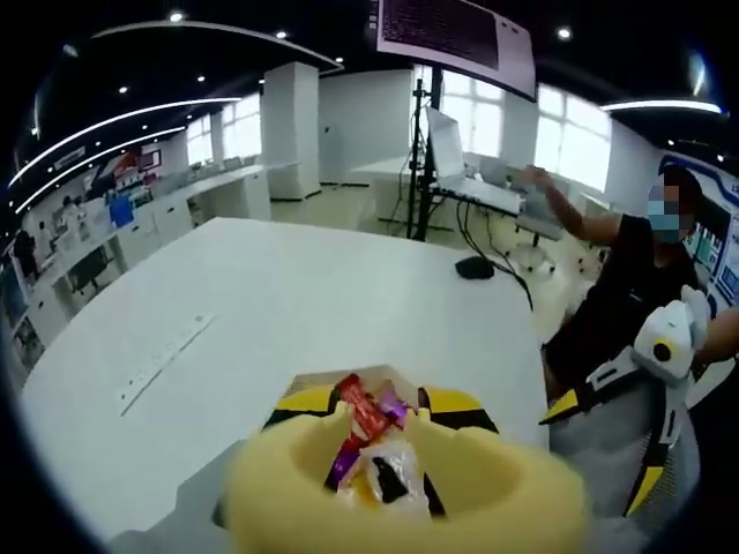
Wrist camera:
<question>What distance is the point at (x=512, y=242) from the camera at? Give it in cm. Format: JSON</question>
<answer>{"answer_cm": 255.3}</answer>
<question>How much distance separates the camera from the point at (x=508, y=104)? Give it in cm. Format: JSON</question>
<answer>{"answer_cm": 293.0}</answer>
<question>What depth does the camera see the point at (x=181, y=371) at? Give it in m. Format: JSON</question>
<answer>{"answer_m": 0.268}</answer>
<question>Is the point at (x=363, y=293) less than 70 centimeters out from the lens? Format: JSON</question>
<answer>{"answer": true}</answer>
